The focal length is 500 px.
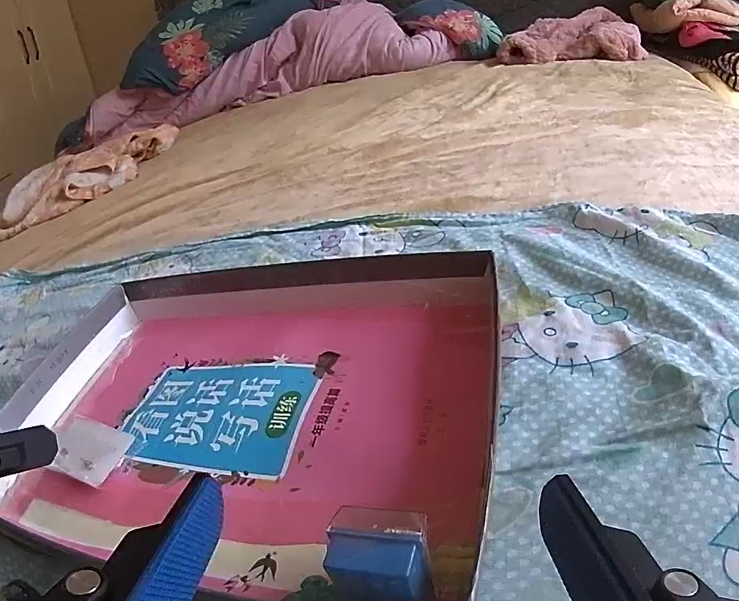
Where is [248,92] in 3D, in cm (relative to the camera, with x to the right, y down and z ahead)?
(-37.2, -65.0, 141.0)

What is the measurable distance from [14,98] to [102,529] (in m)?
2.739

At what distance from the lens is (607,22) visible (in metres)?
1.235

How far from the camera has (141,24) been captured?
7.208 feet

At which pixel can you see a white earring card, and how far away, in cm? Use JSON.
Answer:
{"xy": [90, 450], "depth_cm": 24.7}

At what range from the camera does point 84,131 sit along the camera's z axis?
125.1cm

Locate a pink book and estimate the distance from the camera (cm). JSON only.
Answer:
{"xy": [370, 381], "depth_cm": 27.1}

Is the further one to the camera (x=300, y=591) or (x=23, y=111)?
(x=23, y=111)

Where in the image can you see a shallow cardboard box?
(486, 389)

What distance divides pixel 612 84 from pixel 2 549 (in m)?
1.163

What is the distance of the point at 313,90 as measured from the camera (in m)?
1.346

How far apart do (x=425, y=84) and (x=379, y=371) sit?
0.998 metres

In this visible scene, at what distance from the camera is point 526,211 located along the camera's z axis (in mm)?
420

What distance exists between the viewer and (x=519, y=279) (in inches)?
12.97

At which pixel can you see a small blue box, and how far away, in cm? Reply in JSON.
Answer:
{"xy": [378, 558], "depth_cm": 13.5}

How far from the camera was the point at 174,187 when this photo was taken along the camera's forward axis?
73.9 centimetres

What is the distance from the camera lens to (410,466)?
215 millimetres

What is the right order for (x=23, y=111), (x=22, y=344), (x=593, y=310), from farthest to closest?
(x=23, y=111)
(x=22, y=344)
(x=593, y=310)

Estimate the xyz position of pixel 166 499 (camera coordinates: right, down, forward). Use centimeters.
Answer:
(-10.5, 9.9, 22.3)

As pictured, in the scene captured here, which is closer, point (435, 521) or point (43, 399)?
point (435, 521)

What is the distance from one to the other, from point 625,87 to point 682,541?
3.141 feet
